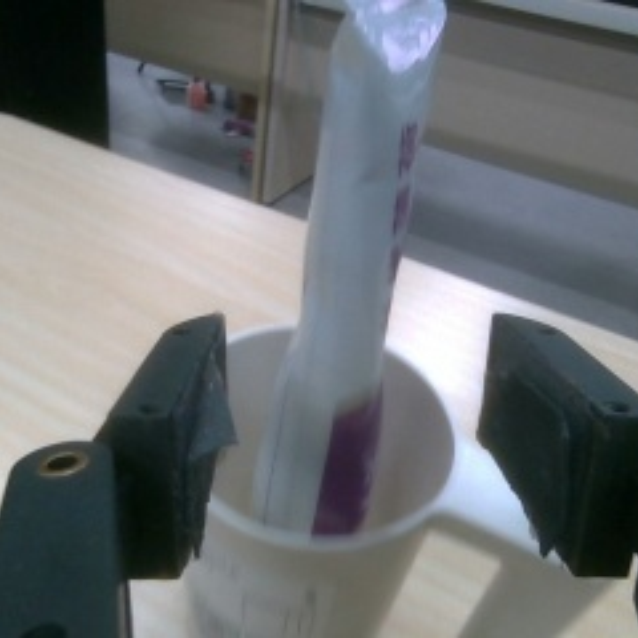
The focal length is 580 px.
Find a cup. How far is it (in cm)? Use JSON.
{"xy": [280, 583], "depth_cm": 13.3}
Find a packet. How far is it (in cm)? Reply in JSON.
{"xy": [365, 176], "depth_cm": 7.3}
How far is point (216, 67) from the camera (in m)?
1.619
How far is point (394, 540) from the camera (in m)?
0.125
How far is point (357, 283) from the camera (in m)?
0.080
